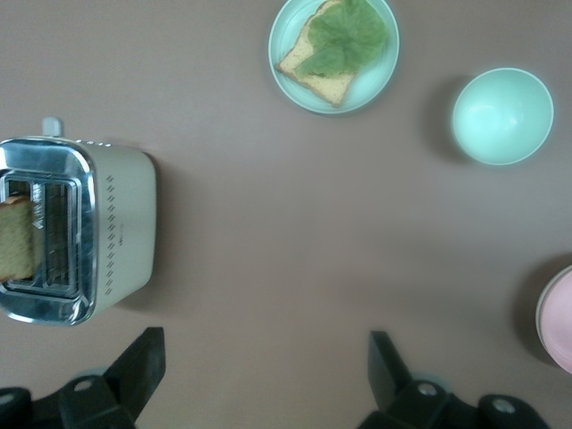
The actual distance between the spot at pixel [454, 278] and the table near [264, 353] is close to thirty-five centimetres.
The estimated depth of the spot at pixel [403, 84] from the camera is fifty-four centimetres.
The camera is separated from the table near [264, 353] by sixty-two centimetres.
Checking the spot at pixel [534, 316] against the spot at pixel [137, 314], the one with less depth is the spot at pixel [534, 316].
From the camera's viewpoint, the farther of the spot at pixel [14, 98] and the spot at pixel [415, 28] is the spot at pixel [14, 98].
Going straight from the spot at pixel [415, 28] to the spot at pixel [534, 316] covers fifty centimetres.
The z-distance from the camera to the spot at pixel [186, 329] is sixty-three centimetres.
